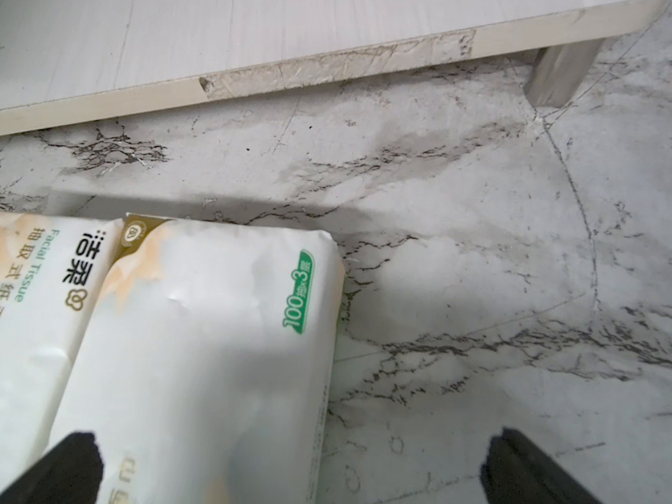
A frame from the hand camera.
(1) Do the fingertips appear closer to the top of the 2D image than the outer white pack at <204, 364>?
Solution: Nope.
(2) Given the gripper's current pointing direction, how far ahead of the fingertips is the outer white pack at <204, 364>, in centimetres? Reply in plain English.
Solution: About 3.9 cm.
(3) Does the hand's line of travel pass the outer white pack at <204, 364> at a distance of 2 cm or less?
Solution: nope
